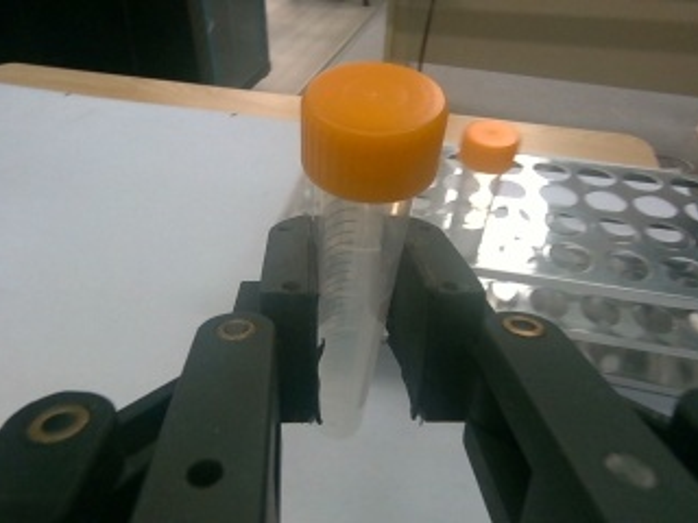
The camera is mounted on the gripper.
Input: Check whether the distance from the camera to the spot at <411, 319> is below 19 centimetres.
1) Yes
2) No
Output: 1) Yes
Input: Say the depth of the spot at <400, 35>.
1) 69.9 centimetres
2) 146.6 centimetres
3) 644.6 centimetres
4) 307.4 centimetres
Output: 2) 146.6 centimetres
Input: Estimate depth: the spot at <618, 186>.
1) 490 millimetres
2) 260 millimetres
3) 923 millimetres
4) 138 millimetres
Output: 2) 260 millimetres
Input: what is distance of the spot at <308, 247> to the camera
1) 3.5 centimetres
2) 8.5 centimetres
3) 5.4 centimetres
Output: 2) 8.5 centimetres
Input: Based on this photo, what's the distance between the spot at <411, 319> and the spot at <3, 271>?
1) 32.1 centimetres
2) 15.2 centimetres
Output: 1) 32.1 centimetres
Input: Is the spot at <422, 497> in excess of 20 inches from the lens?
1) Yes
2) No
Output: 2) No
